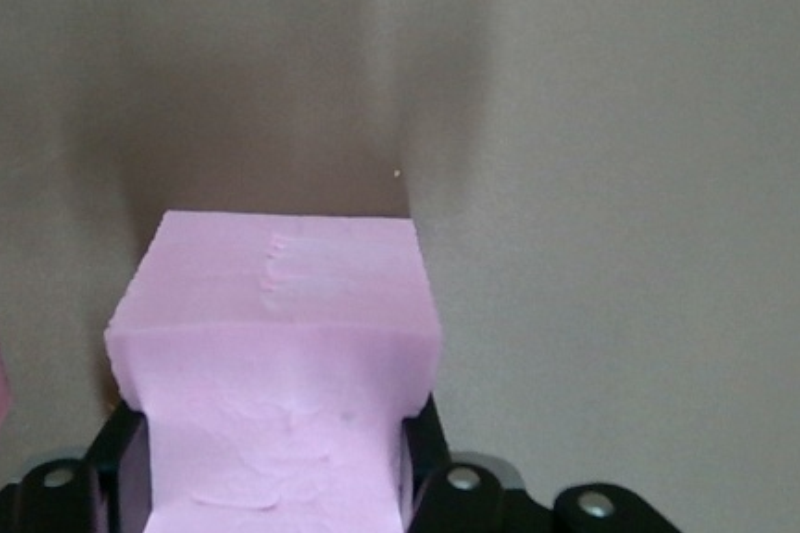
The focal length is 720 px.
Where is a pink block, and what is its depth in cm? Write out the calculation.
Position in the image: (275, 339)
Endpoints: (126, 398), (422, 402)
Size in pixels = √((422 − 126)² + (402 − 398)²) = 296 px
Physical size ≈ 5.7 cm
Distance from the camera = focal length × physical size / size in pixels = 720 × 5.7 / 296 = 13.9 cm
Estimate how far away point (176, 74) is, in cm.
17.4
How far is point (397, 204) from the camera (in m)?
0.186
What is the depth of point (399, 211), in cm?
18.6
